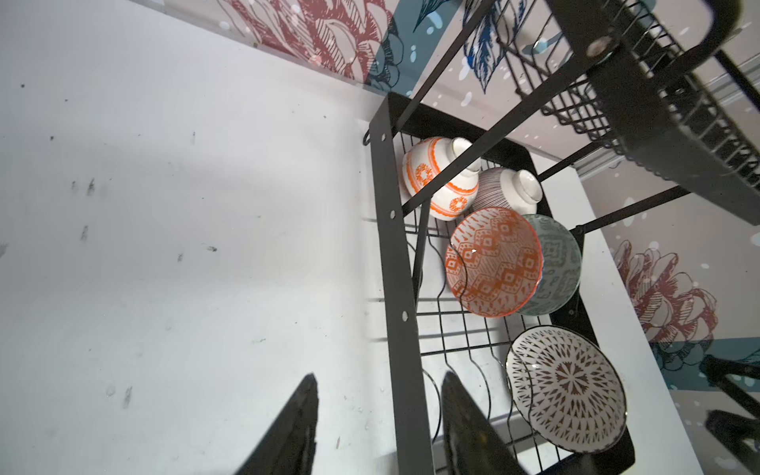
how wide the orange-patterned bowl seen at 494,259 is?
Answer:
That'd be about 11.3 centimetres.
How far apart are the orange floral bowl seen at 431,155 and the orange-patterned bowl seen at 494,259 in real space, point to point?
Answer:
It's about 14.6 centimetres.
